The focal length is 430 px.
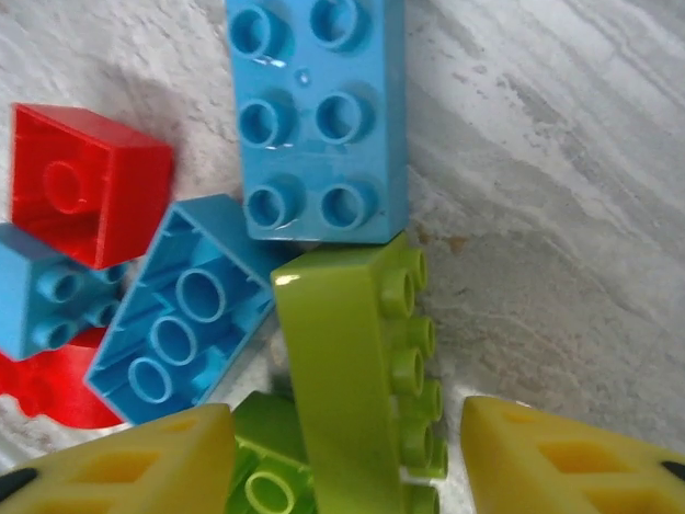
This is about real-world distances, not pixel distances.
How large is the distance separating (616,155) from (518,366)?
0.050m

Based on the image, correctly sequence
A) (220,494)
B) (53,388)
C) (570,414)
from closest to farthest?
(220,494), (570,414), (53,388)

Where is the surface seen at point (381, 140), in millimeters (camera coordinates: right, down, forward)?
(7, -21, 77)

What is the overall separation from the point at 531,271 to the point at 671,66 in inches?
1.76

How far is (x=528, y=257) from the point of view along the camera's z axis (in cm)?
9.3

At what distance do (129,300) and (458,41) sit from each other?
9.5 cm

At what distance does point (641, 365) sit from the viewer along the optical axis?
0.090m

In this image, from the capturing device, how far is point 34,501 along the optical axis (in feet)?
0.185

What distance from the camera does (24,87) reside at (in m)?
0.130

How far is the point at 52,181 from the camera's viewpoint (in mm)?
104

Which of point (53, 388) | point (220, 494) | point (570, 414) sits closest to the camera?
point (220, 494)

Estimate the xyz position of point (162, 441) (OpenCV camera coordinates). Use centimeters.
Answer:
(-3.1, 3.2, 7.3)

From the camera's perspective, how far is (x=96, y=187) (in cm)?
10.4

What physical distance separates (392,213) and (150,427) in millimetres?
60

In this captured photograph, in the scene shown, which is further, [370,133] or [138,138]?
[138,138]

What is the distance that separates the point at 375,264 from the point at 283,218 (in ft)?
0.069

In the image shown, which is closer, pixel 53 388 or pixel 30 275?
pixel 30 275

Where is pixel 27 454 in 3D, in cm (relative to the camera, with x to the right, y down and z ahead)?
(-13.6, 8.5, 18.2)

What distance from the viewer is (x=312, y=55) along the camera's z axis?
7.8 cm

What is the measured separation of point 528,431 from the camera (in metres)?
0.073

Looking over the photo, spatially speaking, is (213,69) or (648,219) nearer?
(648,219)

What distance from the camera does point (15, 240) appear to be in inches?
4.18
